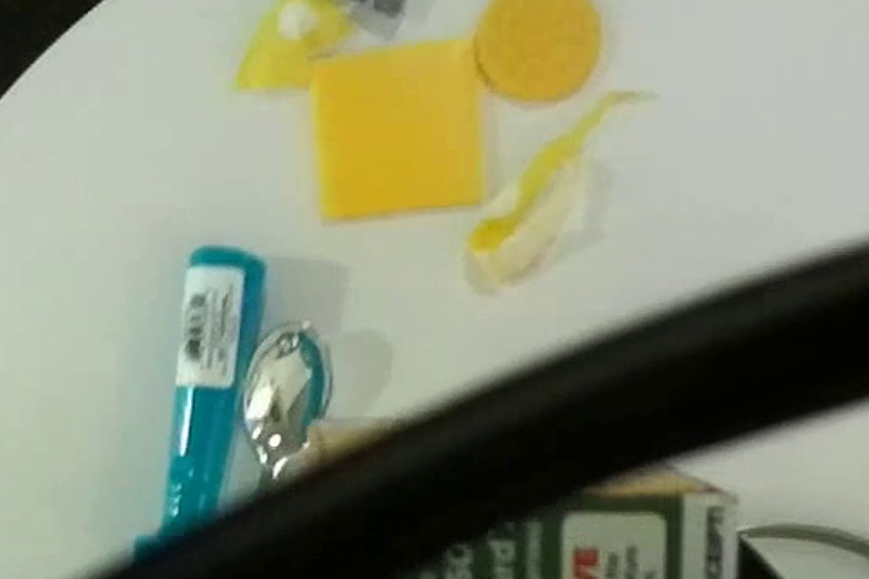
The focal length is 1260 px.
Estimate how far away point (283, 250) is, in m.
0.506
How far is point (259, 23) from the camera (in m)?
0.497
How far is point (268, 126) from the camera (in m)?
0.506
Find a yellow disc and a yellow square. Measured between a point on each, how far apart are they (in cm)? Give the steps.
Yellow disc: pixel (540, 16), depth: about 48.5 cm
Yellow square: pixel (395, 93), depth: about 49.4 cm
Gap across the image: about 6.1 cm
Depth gap = 49.4 - 48.5 = 0.9 cm
Straight-line distance = sqrt(gap across the image^2 + depth gap^2) = sqrt(6.1^2 + 0.9^2) = 6.2 cm
